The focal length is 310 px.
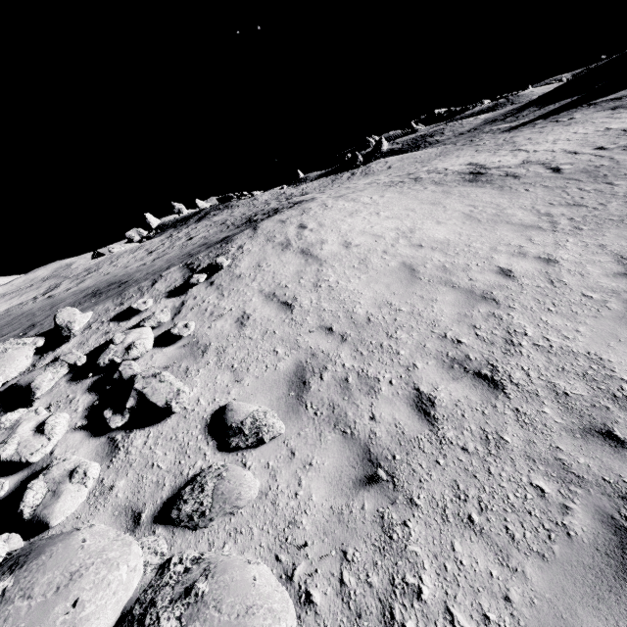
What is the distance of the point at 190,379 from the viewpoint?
584cm

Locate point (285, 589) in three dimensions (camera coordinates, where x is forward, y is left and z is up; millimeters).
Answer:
(3088, 275, -2716)

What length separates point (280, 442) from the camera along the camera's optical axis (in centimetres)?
449

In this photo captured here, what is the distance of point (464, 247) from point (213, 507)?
25.7 feet

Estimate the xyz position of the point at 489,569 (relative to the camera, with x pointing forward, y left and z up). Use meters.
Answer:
(3.02, -1.69, -2.47)

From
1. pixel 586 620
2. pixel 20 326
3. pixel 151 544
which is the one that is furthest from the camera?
pixel 20 326

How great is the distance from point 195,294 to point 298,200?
15.4m

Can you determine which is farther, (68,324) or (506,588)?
(68,324)

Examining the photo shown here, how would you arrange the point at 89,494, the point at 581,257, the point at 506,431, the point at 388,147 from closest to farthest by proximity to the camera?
1. the point at 506,431
2. the point at 89,494
3. the point at 581,257
4. the point at 388,147

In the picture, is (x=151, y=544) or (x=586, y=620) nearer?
(x=586, y=620)

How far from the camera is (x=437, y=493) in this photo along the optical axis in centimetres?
362

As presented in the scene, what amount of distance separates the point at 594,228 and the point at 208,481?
1021cm

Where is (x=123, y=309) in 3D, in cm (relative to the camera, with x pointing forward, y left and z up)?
(846, 512, 12)

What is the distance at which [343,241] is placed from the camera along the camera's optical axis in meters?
9.66

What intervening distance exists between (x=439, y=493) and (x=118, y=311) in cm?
852

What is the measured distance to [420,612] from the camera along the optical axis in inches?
113

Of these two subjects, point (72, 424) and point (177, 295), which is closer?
point (72, 424)

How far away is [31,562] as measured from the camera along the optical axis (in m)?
3.46

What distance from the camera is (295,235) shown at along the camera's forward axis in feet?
35.0

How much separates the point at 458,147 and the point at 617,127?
15.1 m

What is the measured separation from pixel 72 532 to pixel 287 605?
9.06 ft

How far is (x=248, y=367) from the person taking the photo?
19.1 feet

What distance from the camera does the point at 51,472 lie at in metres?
4.47
